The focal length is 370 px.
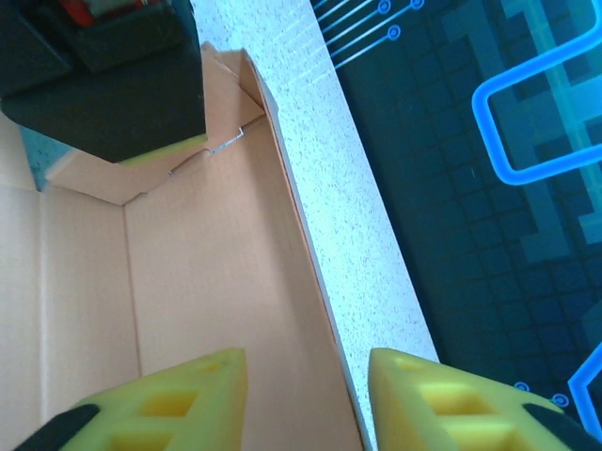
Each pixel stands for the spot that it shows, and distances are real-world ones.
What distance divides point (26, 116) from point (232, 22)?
287 millimetres

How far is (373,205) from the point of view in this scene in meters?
0.483

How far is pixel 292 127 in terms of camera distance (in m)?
0.373

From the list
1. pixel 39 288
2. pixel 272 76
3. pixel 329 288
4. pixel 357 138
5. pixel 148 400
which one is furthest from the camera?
pixel 357 138

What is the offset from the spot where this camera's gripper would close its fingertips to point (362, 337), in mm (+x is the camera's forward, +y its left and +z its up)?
(274, -59, -74)

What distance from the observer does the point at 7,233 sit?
15.5 cm

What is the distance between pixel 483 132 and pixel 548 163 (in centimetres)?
8.0

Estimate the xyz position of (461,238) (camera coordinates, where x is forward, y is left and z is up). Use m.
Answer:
(0.490, -0.212, -0.012)

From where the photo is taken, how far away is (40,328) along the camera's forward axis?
0.502 feet

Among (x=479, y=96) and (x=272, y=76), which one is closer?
(x=272, y=76)

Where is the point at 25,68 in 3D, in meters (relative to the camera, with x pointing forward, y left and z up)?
(0.072, 0.055, 0.032)

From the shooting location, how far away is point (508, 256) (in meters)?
0.464

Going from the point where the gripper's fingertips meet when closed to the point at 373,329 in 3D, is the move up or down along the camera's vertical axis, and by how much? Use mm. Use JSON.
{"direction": "down", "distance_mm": 71}

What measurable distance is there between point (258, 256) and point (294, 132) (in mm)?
247

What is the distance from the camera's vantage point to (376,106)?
1.685 ft

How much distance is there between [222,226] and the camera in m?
0.166

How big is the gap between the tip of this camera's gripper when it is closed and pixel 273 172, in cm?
8.7

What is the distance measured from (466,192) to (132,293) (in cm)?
42.3

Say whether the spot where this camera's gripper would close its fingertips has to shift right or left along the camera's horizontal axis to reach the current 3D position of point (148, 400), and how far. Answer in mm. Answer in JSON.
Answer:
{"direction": "left", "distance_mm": 31}

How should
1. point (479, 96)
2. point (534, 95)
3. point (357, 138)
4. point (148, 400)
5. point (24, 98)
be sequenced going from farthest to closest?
point (357, 138), point (479, 96), point (534, 95), point (24, 98), point (148, 400)

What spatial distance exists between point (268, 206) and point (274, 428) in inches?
3.41

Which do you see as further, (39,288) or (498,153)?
(498,153)

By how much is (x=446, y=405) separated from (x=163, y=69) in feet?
0.356

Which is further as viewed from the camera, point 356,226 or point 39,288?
point 356,226

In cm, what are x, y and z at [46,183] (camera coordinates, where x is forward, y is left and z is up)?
(17.2, 12.1, 2.2)

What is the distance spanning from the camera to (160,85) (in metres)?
0.107

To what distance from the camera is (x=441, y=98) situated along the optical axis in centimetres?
46.9
